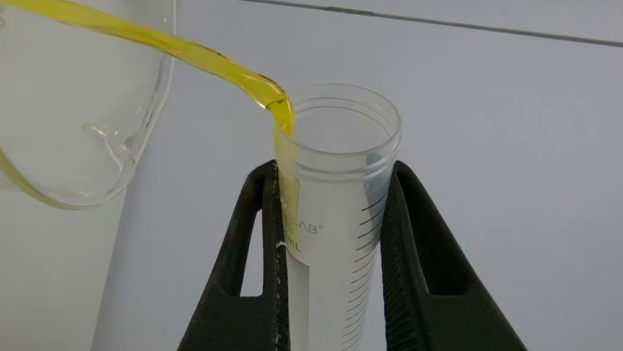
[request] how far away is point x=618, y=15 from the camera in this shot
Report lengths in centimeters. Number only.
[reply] 41.3
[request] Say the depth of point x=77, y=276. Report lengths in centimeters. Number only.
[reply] 27.1
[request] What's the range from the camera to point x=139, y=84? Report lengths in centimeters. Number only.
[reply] 33.8
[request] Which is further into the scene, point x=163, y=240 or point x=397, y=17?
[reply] point x=397, y=17
